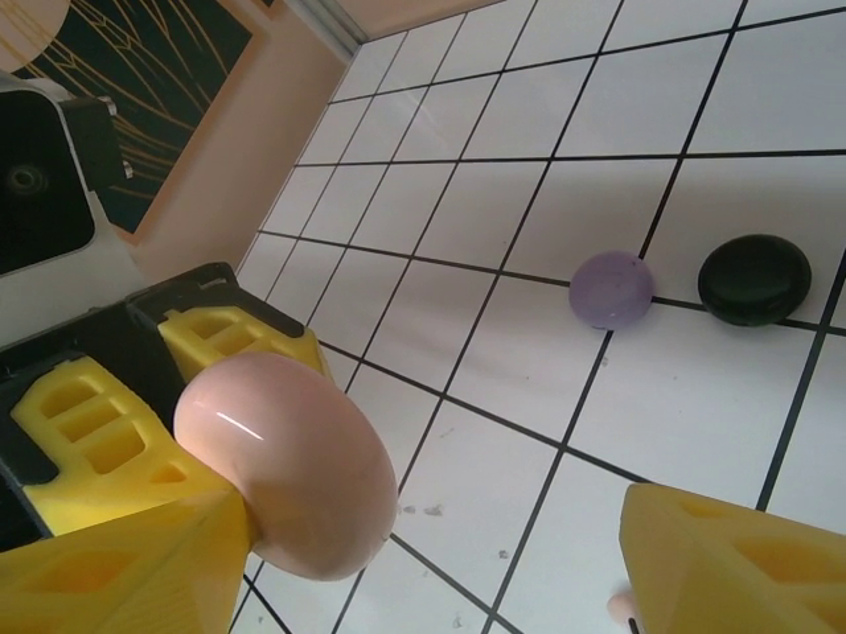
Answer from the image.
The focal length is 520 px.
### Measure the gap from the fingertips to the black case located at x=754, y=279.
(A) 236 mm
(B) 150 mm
A

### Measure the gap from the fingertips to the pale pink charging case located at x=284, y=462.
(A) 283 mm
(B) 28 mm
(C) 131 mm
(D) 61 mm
B

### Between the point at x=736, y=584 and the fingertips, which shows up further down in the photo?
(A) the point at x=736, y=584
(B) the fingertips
A

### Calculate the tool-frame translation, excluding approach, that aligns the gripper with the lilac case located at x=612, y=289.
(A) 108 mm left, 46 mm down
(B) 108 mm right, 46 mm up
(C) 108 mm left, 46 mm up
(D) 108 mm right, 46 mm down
D

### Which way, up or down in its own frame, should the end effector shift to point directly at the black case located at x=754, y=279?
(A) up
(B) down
B

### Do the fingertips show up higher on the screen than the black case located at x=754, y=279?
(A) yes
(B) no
B

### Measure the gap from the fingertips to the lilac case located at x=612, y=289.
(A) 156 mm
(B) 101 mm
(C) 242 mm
C

